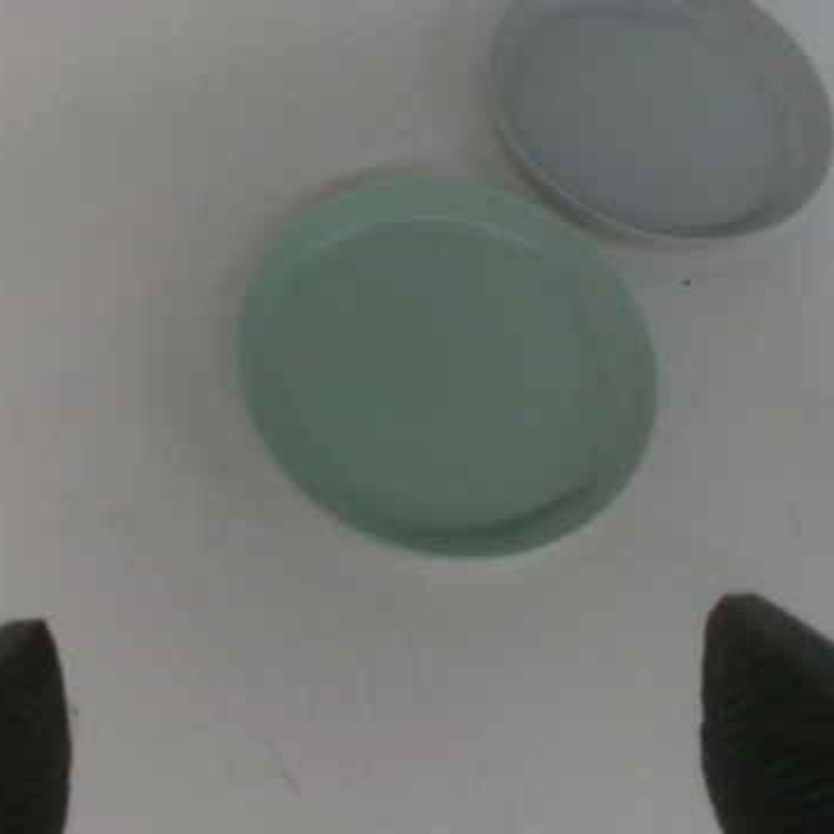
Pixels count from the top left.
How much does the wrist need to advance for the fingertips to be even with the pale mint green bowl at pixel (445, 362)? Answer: 13.5 in.
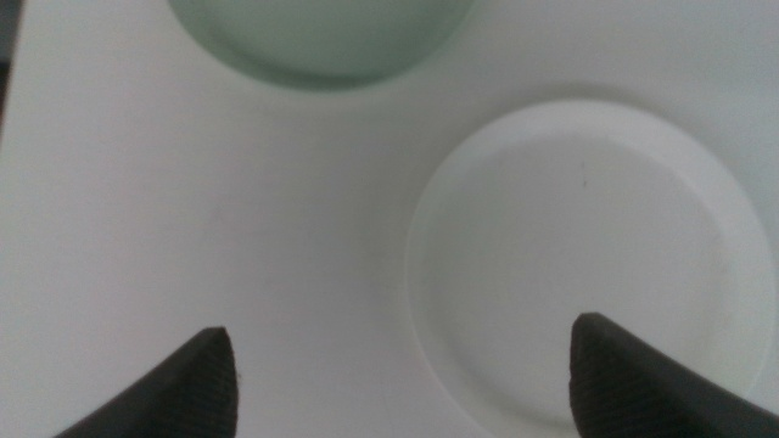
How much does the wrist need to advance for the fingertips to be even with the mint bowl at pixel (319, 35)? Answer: 9.4 in.
